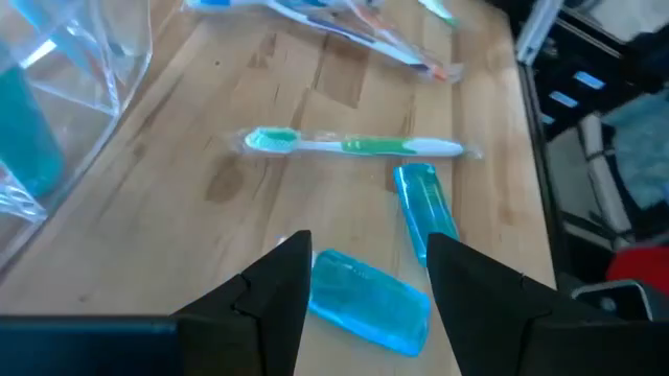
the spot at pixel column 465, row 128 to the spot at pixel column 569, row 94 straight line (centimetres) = 36.1
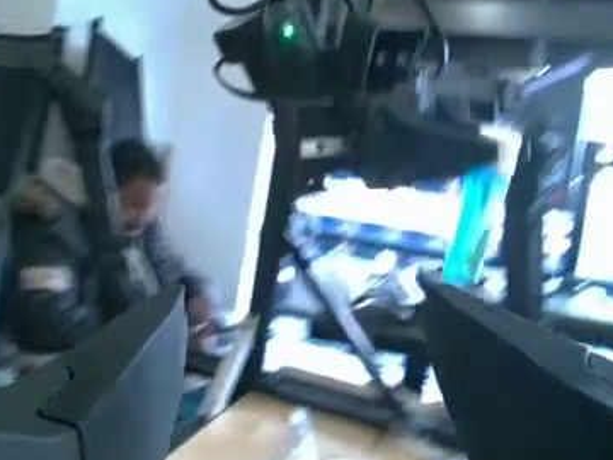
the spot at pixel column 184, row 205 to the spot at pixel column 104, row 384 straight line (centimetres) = 341.2
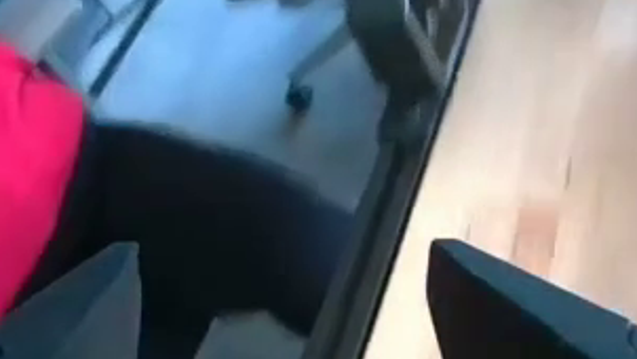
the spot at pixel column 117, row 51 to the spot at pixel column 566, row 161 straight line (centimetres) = 195.6
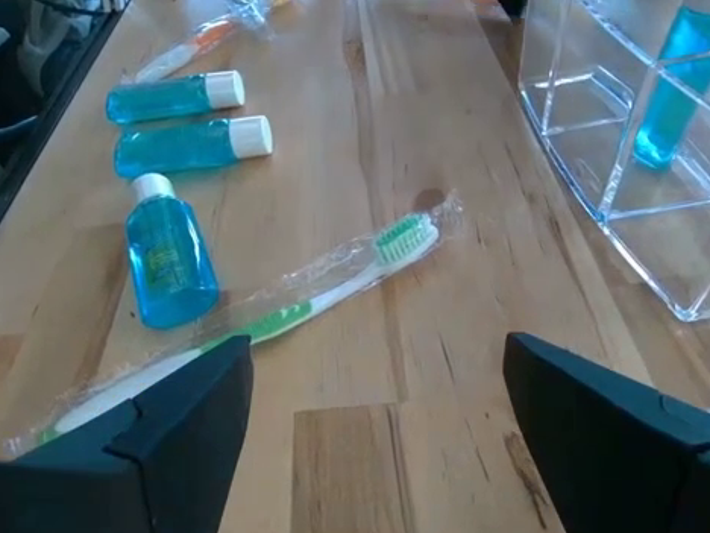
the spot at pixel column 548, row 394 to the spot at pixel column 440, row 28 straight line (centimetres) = 34.3
